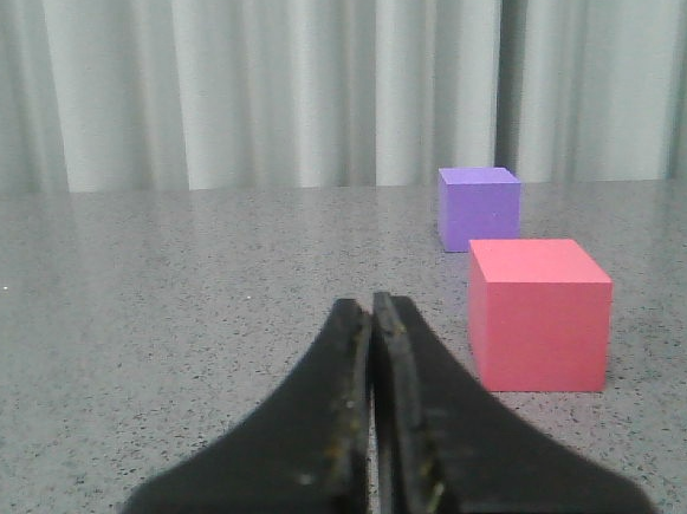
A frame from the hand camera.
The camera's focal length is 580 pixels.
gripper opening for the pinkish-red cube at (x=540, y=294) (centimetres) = 7.3
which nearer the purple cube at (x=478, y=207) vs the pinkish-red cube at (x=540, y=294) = pinkish-red cube
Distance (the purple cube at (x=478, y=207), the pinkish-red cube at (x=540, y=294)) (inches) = 7.9
